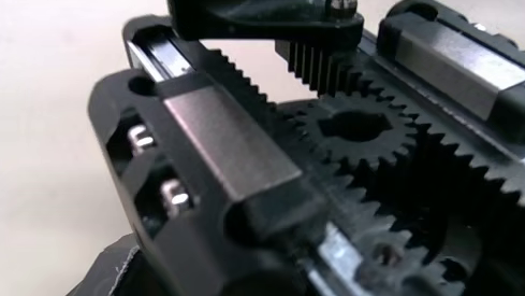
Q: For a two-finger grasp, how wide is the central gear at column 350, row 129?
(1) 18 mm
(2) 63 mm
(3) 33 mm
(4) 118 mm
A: 1
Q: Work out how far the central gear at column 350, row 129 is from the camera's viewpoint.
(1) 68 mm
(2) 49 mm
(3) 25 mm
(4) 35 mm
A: 1
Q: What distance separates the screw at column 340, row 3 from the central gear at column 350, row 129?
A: 23 mm
